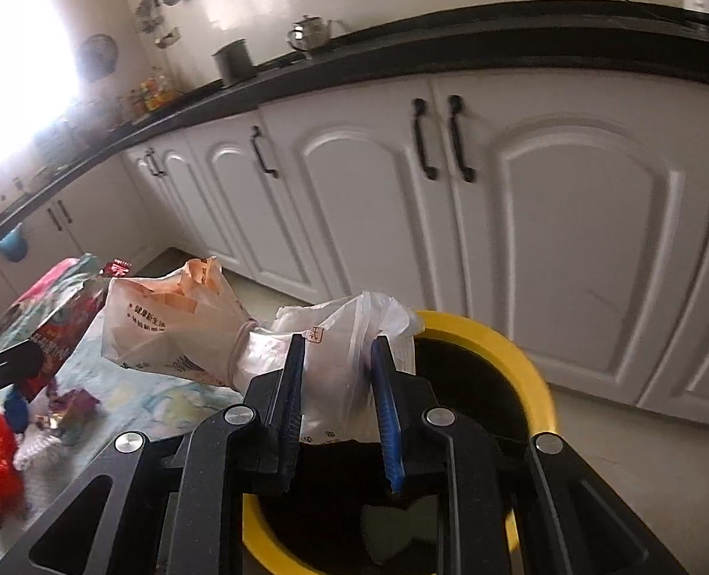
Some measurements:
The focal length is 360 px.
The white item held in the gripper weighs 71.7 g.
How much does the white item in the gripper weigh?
It weighs 71.7 g.
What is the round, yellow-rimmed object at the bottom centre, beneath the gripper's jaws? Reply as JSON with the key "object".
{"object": "bin"}
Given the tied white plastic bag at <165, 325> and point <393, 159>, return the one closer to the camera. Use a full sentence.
Between the tied white plastic bag at <165, 325> and point <393, 159>, the lens is nearest to the tied white plastic bag at <165, 325>.
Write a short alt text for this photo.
A black gripper holds a crumpled white plastic bag above a yellow-rimmed bin in a kitchen with white cabinets.
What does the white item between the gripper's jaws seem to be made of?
It seems to be made of thin plastic.
